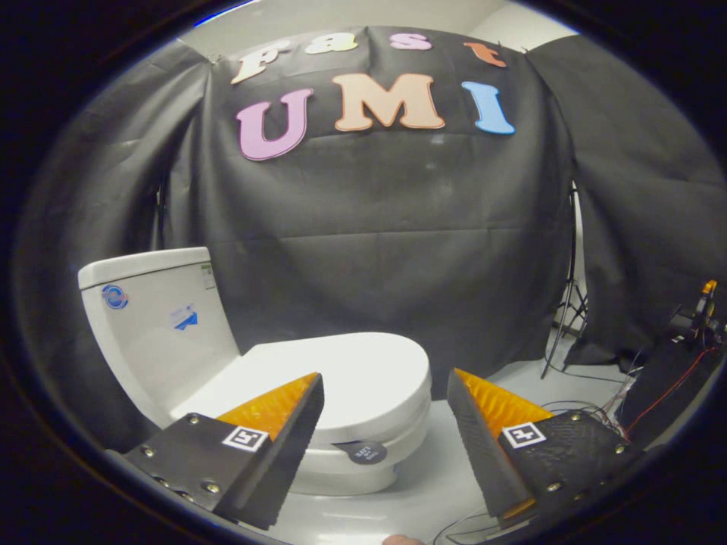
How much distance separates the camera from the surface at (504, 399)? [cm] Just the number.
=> 8.9
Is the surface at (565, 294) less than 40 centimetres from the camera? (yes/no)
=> No.
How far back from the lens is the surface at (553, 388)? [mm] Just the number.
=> 710
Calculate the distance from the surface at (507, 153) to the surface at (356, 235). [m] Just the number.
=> 0.645
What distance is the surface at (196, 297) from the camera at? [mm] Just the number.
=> 484
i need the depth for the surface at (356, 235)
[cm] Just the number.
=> 77.3
